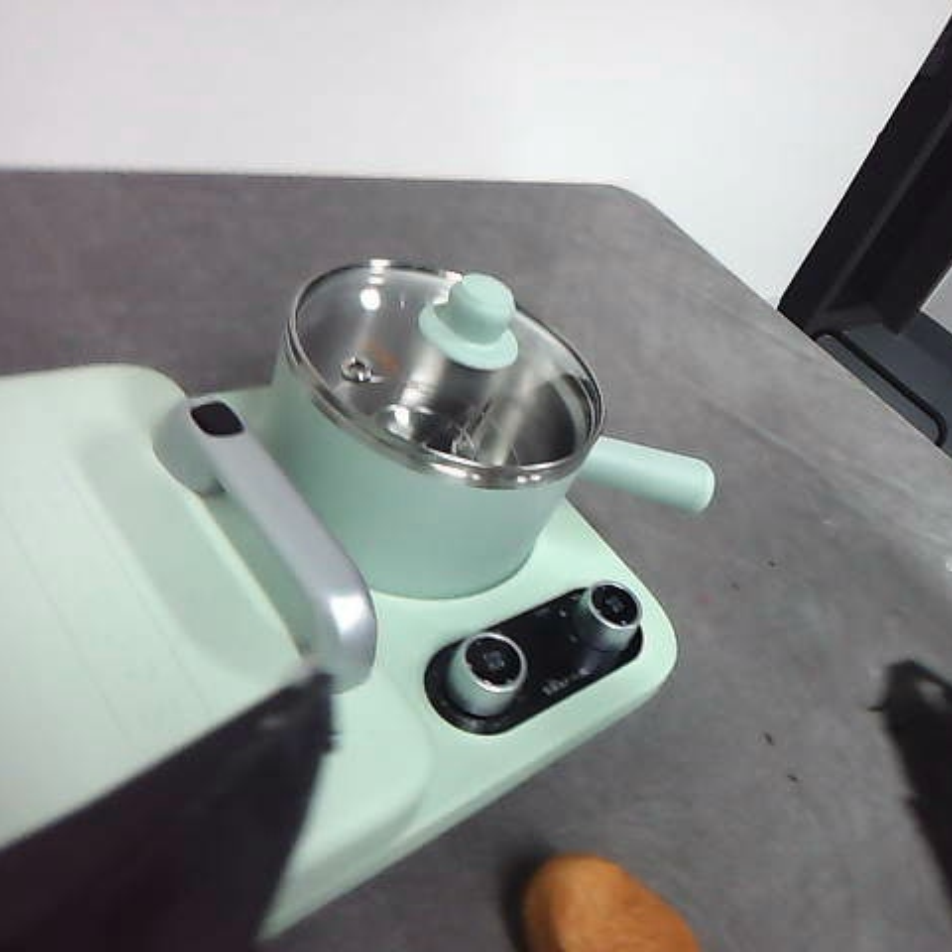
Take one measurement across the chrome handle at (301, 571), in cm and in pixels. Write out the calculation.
Actual size ≈ 13.5 cm
Edge pixels: (177, 404), (371, 666)
Size in pixels = √((371 − 177)² + (666 − 404)²) = 326 px
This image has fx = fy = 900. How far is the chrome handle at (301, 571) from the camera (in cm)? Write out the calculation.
Depth = focal length × actual size ÷ size in pixels = 900 × 13.5 ÷ 326 = 37.3 cm
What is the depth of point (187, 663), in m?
0.33
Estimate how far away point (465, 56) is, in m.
0.84
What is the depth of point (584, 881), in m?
0.39
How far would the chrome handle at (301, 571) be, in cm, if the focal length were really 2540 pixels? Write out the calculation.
Depth = focal length × actual size ÷ size in pixels = 2540 × 13.5 ÷ 326 = 105.2 cm
